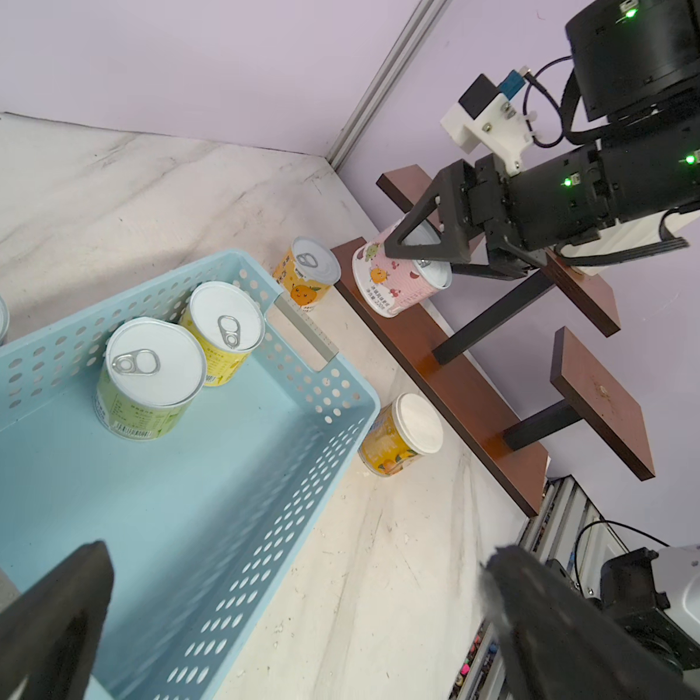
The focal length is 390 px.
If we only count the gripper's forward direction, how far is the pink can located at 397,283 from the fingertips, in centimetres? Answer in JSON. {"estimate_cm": 28.2}
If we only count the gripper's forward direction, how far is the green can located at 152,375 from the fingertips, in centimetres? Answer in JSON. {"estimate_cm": 19.1}
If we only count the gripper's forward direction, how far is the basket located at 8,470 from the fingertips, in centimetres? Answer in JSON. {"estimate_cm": 14.0}
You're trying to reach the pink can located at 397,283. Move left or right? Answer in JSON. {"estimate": "right"}
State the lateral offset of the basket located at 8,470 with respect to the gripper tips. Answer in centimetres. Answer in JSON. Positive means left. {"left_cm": 20.1}
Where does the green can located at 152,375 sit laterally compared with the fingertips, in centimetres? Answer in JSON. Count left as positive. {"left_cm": 11.4}
